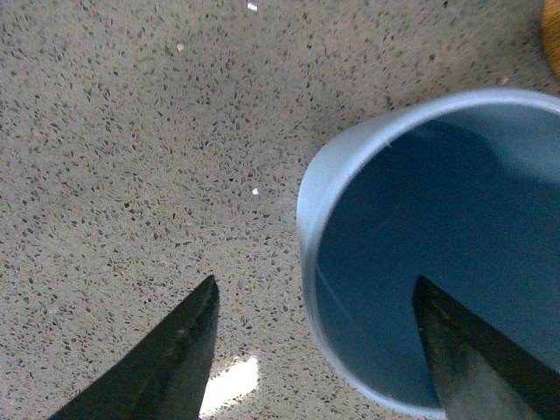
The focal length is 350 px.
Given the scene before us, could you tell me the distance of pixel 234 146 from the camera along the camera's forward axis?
177mm

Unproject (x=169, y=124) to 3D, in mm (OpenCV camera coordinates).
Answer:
(-55, -45, 173)

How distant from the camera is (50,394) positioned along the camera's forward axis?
0.619 feet

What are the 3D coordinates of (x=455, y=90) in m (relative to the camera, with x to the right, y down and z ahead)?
(0.091, -0.064, 0.179)

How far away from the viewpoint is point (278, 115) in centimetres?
17.6

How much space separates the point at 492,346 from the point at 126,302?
0.557 feet

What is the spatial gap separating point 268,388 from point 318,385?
0.029m

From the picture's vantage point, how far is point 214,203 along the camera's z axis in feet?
0.591

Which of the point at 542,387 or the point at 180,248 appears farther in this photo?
the point at 180,248

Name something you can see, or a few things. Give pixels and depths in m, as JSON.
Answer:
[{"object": "cup", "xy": [350, 166], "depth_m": 0.073}]

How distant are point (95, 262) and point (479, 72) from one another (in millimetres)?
222

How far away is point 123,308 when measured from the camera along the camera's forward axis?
0.184 metres

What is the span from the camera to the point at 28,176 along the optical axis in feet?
0.565

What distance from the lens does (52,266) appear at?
0.588 ft

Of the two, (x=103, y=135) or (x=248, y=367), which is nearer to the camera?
(x=103, y=135)

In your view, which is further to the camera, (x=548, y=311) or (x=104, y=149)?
(x=104, y=149)

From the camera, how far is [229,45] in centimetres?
17.0

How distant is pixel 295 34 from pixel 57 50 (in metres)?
0.115
